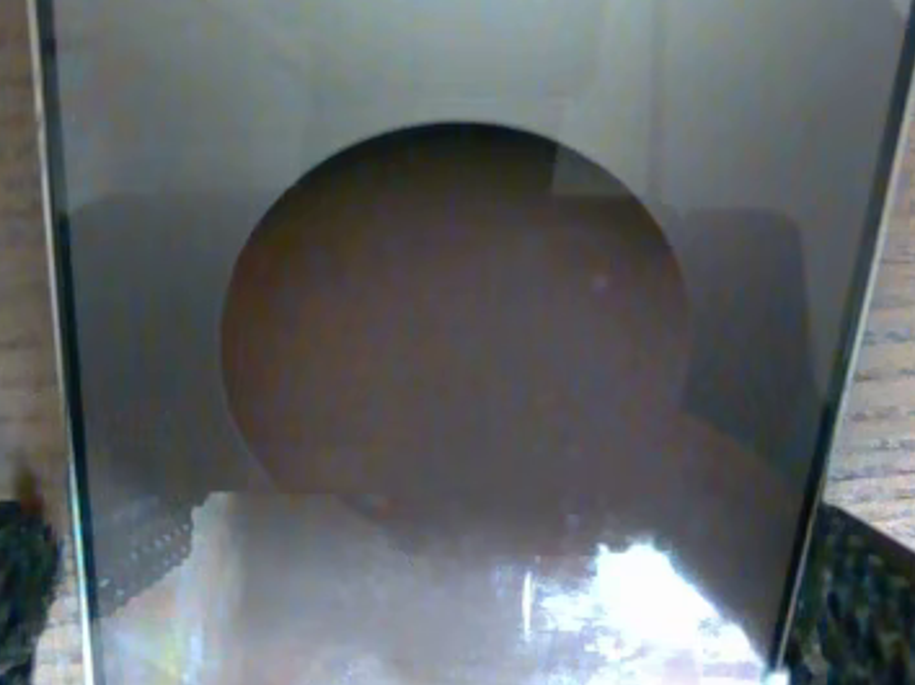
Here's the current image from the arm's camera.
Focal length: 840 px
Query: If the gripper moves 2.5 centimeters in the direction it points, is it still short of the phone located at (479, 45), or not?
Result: No
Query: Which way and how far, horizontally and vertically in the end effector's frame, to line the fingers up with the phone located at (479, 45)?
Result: 0.7 centimeters right; 5.5 centimeters up
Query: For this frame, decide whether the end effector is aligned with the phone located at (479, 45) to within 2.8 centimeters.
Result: No
